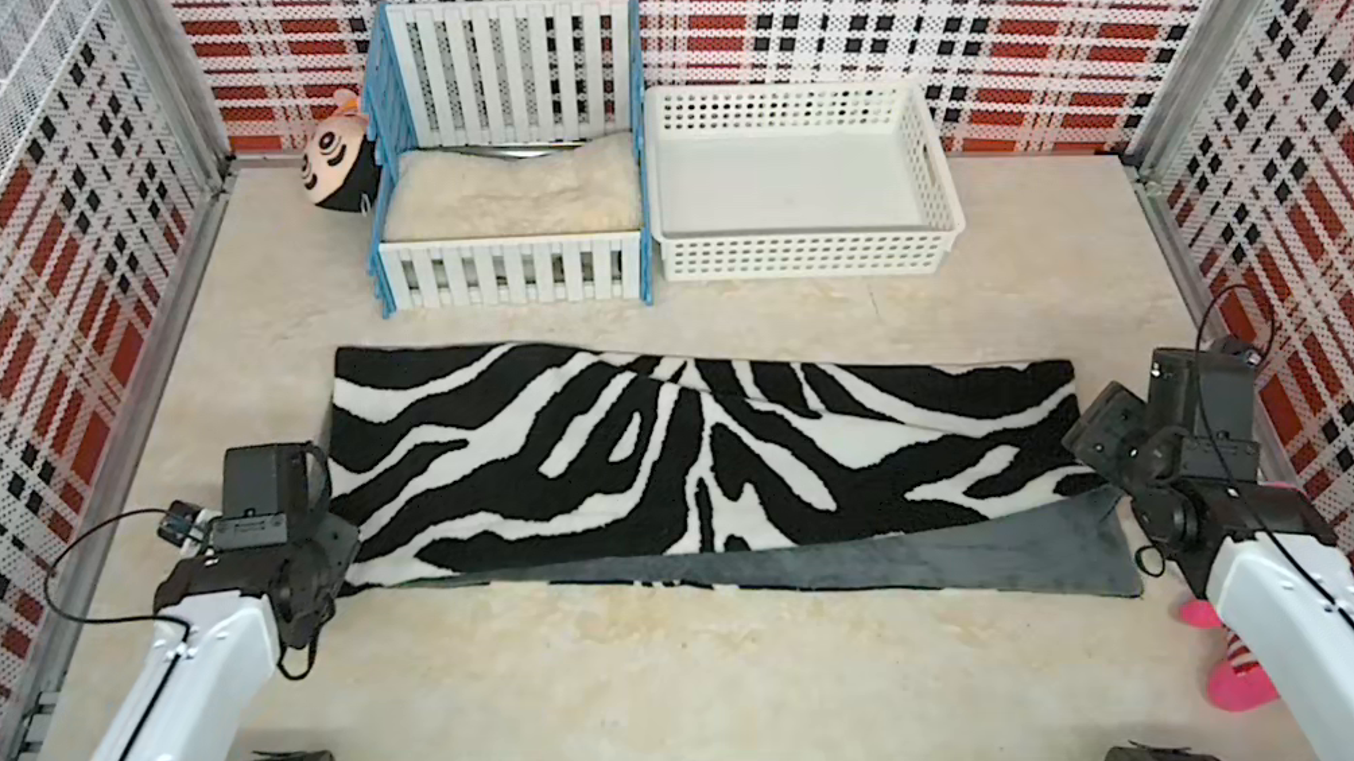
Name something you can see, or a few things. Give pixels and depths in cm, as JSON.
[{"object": "panda plush toy", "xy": [338, 166], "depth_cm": 111.5}]
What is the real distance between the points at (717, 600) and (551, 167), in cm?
51.5
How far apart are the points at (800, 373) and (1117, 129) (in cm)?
56.9
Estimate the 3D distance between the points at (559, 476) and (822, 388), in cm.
28.2
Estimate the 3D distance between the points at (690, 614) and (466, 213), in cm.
48.1
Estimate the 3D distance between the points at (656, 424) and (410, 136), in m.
0.509
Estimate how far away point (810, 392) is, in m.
1.006
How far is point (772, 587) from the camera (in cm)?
88.4
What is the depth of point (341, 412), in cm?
99.5
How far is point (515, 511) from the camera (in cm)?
91.7
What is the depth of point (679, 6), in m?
1.136
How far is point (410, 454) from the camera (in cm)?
95.8
